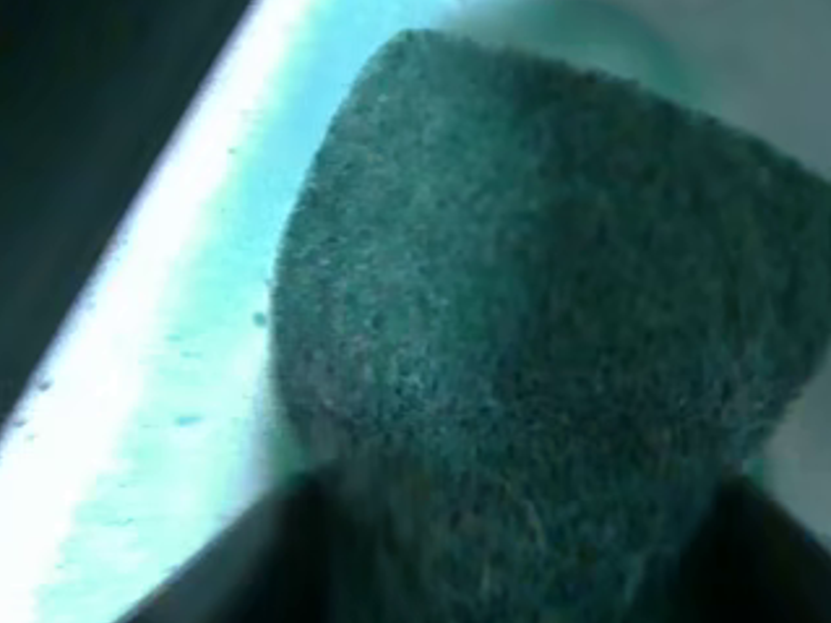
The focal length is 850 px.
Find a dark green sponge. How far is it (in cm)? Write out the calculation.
Pixel: (540, 298)
Edges: (278, 261), (706, 506)
Size in pixels = √((706 − 278)² + (506 − 261)²) = 493 px
Real size ≈ 5.6 cm
Distance from the camera = focal length × real size ÷ size in pixels = 850 × 5.6 ÷ 493 = 9.7 cm
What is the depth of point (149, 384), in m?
0.105
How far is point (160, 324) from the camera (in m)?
0.106
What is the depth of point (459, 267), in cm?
9.2
